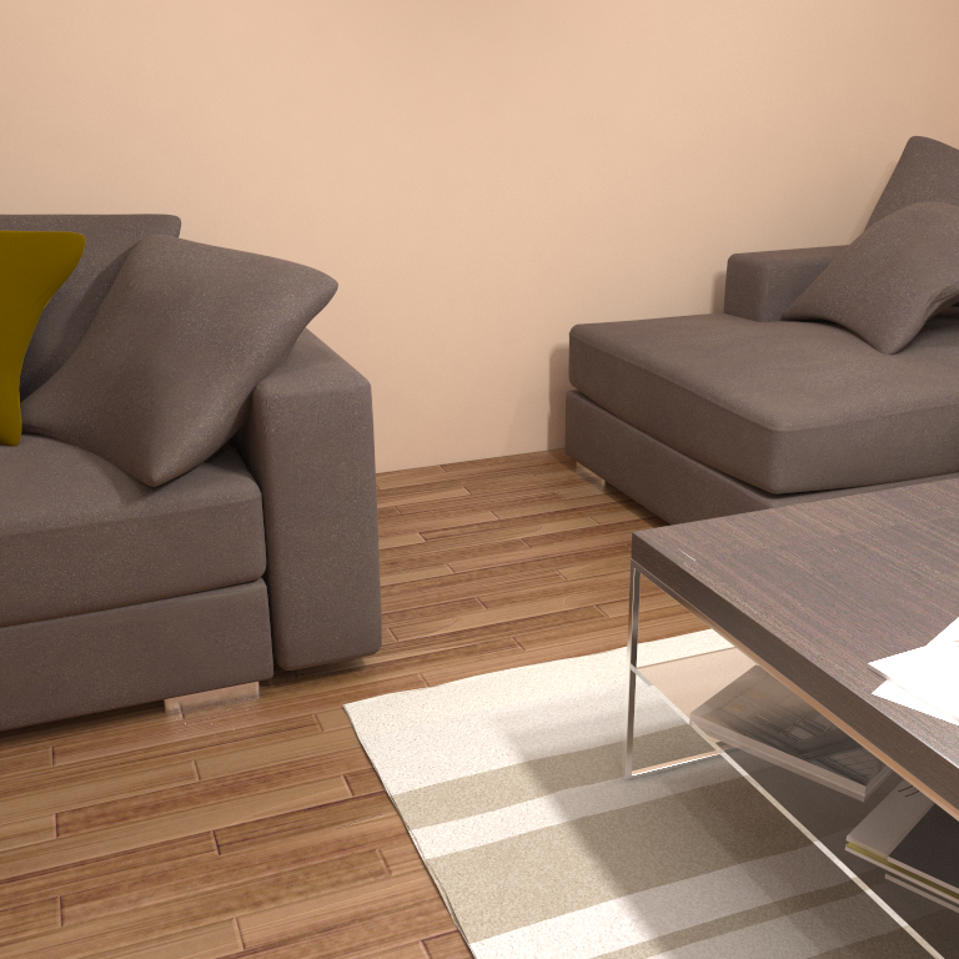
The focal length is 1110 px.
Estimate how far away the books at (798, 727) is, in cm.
199.8
